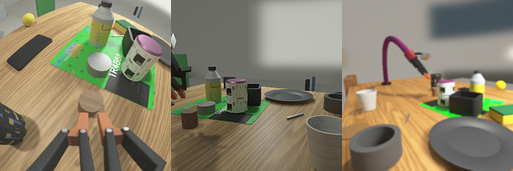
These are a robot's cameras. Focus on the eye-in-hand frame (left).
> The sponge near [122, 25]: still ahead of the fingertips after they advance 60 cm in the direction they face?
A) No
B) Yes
A
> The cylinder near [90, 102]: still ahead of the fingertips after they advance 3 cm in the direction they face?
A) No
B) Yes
B
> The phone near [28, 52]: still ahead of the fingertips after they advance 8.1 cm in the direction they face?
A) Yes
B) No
A
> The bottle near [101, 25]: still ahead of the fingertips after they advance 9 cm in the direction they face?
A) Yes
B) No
A
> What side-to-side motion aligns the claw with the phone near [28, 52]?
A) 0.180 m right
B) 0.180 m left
B
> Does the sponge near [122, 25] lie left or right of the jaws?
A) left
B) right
B
